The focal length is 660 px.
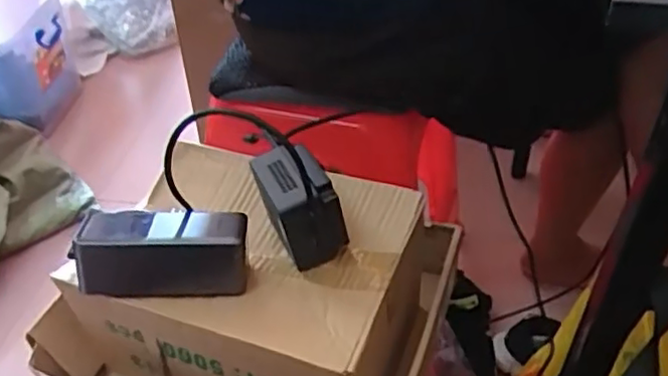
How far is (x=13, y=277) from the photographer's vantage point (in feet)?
3.748

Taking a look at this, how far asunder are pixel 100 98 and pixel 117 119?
6.7 centimetres

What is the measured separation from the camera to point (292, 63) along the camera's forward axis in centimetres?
68.9

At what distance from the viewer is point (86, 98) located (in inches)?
62.10

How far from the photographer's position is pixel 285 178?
51.1 cm

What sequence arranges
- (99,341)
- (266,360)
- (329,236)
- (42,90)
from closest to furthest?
(266,360) → (329,236) → (99,341) → (42,90)

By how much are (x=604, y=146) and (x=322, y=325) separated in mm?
571

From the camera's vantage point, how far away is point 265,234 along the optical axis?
0.605 meters

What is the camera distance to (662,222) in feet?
1.563

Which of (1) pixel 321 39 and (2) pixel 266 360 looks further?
(1) pixel 321 39

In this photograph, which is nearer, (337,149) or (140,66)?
(337,149)

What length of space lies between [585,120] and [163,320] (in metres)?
0.595

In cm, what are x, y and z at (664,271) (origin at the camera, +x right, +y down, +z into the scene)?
(25.0, 6.4, 50.4)

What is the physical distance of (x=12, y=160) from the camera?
117.5 centimetres

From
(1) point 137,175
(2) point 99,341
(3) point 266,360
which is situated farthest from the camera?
(1) point 137,175

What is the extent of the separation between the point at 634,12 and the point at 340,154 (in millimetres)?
456

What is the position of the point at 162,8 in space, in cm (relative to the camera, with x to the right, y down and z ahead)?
(-41.9, -43.9, 162.4)

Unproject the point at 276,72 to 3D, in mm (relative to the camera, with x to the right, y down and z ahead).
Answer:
(-63, -125, 721)

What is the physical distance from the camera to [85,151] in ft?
5.051

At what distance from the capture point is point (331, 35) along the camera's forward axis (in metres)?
0.623

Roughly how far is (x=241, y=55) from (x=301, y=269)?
36.5 centimetres

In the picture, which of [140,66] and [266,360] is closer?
[266,360]

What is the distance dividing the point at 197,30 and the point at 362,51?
0.480 m
